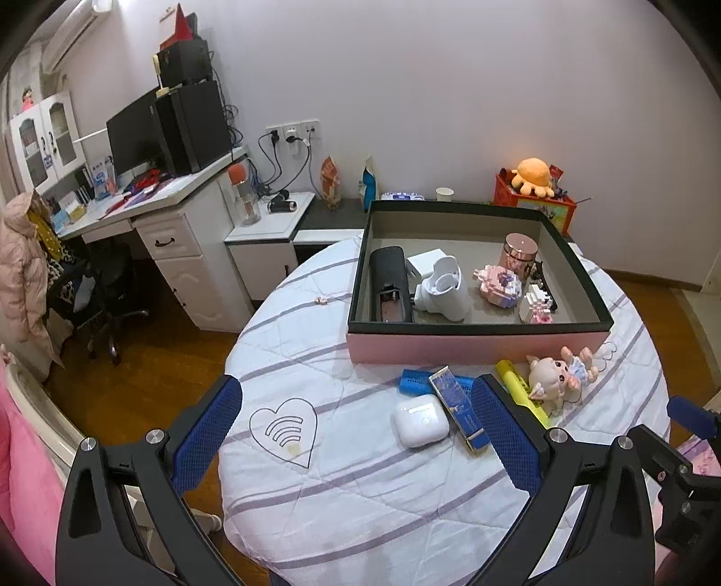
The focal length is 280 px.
Checking: how far is the spot at pixel <494, 170> from my camera right now in inches?
=> 40.3 inches
Determine whether the orange plush octopus located at <534, 176> is located at a distance greater than 57 inches from the camera. Write 1 for yes and 0 for no.
=> 0
Checking: how far is the spot at pixel <457, 335> from my camera right now in inches?
=> 8.9 inches
What's the camera depth reading for the white desk located at <148, 207> in inches?
=> 30.0 inches
distance camera the spot at pixel <352, 426>
(in inches)
=> 8.7 inches
What's the depth of the spot at pixel <318, 405> in this frame in inches?
=> 9.3 inches
